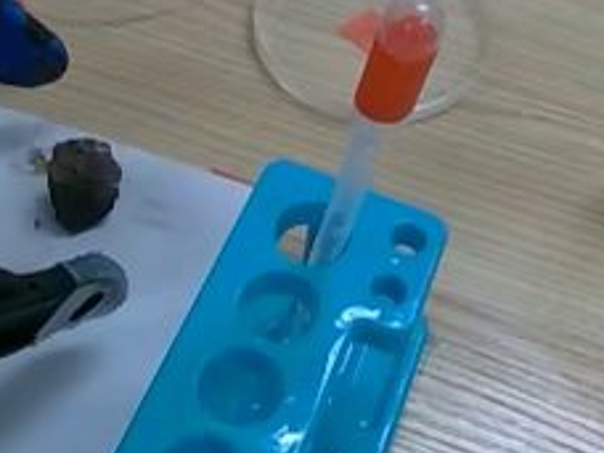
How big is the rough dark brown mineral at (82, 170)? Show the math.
Physical size ≈ 2.9 cm
Opposite edges: (77, 138), (92, 227)
Apparent size = √((92 - 77)² + (227 - 138)²) = 90 px
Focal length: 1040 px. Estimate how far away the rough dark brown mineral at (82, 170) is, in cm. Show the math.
Distance from the camera = focal length × physical size / apparent size = 1040 × 2.9 / 90 = 33.5 cm
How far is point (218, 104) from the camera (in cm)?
37.5
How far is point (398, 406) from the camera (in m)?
0.275
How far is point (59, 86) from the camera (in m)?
0.371
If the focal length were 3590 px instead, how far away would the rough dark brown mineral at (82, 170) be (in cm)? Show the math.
Distance from the camera = focal length × physical size / apparent size = 3590 × 2.9 / 90 = 115.7 cm
